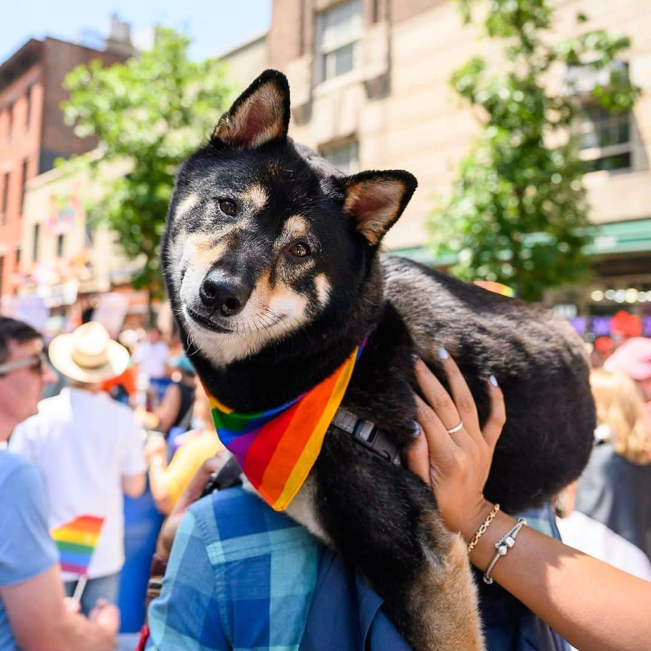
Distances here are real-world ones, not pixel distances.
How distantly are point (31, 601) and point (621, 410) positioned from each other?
3.66 m

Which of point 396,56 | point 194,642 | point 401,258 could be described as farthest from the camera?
point 396,56

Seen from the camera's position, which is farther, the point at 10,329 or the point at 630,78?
the point at 630,78

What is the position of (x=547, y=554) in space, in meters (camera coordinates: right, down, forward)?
(0.55, 0.57, 1.56)

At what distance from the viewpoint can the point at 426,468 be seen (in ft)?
5.34

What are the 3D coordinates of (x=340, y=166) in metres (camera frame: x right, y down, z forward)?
(0.40, -4.10, 16.27)

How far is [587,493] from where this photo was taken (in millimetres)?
4152

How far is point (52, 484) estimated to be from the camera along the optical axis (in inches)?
169

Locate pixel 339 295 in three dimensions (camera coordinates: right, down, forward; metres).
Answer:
(0.04, -0.08, 1.76)

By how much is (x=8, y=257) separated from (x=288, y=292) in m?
33.8

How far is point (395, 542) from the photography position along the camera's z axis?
1537 mm

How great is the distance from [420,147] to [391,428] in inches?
538

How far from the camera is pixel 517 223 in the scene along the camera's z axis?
862 cm

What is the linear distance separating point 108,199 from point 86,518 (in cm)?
1357

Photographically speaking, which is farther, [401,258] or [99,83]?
[99,83]

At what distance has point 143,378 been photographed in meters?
10.6

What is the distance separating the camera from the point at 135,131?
15.2 metres

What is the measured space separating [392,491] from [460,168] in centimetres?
795

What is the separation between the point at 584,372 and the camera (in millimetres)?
2111

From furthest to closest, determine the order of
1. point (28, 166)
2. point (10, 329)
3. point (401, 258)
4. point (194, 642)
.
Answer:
point (28, 166), point (10, 329), point (401, 258), point (194, 642)

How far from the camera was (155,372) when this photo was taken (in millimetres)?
9766

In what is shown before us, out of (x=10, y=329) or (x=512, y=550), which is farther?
(x=10, y=329)

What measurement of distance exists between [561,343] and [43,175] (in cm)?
3098
